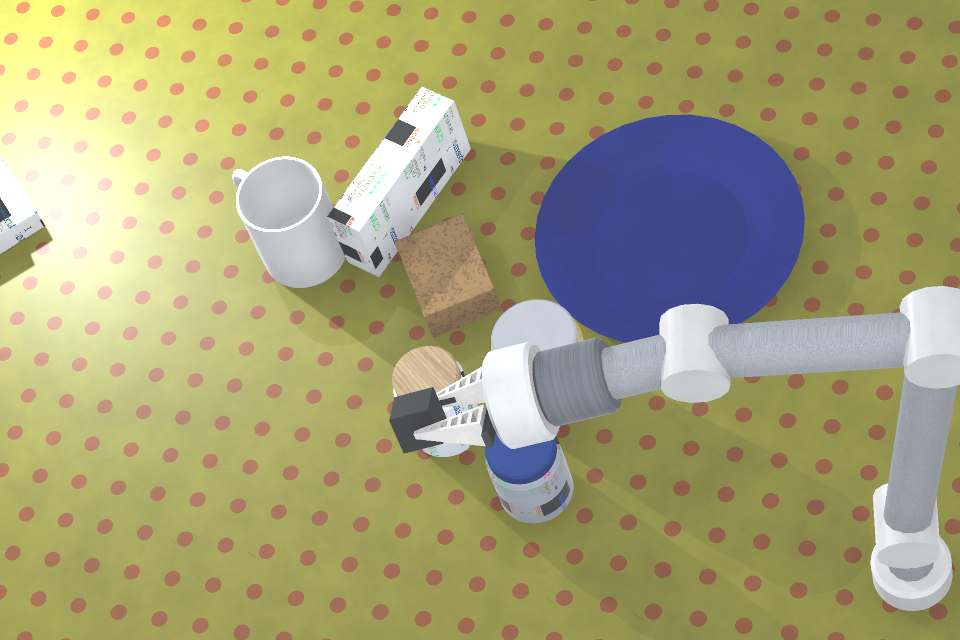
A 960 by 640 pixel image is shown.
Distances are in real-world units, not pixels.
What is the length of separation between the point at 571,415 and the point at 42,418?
0.757 m

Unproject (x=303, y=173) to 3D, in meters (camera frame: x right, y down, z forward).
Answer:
(-0.175, -0.146, 2.618)

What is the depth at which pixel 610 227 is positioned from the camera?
2616mm

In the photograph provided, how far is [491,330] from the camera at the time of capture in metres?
2.588

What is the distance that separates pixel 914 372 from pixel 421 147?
76.0 cm

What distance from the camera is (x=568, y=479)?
96.62 inches

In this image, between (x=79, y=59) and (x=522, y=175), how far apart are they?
52.9 cm

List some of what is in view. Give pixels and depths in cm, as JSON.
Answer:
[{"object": "mug", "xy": [282, 207], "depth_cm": 267.3}]

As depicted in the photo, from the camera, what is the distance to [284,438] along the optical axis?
2.571m

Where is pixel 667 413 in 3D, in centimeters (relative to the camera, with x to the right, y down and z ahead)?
(17.8, 8.9, 250.5)

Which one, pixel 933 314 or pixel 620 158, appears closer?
pixel 933 314

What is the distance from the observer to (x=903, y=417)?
2092mm

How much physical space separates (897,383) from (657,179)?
334mm

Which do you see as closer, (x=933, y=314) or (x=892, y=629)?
(x=933, y=314)

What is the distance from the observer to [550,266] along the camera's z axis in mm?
2589

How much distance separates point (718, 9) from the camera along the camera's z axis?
8.948 ft

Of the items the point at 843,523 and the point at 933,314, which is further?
the point at 843,523

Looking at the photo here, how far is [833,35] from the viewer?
8.806 feet
